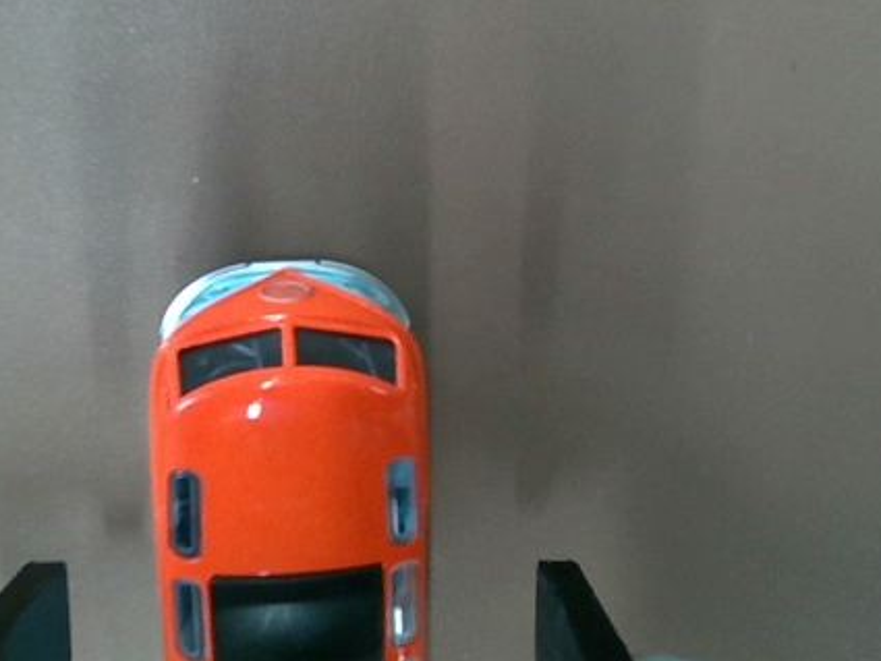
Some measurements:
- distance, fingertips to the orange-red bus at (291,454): 5cm
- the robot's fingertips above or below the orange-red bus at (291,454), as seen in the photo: below
